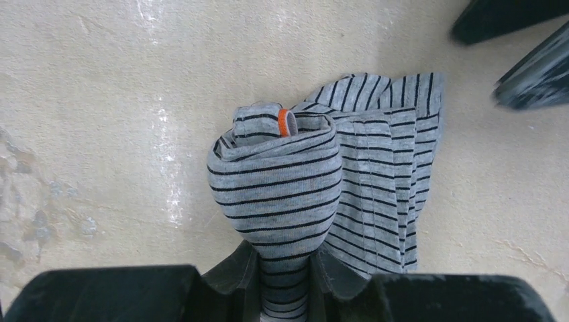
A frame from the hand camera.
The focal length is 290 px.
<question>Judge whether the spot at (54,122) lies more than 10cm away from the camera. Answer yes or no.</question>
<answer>Yes</answer>
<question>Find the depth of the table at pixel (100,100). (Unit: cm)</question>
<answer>14.2cm</answer>
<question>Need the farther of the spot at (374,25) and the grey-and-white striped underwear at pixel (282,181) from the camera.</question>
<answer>The spot at (374,25)</answer>
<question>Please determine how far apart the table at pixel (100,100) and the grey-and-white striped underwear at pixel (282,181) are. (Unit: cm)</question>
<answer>10.5cm</answer>
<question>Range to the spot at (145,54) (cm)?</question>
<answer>13.8cm</answer>
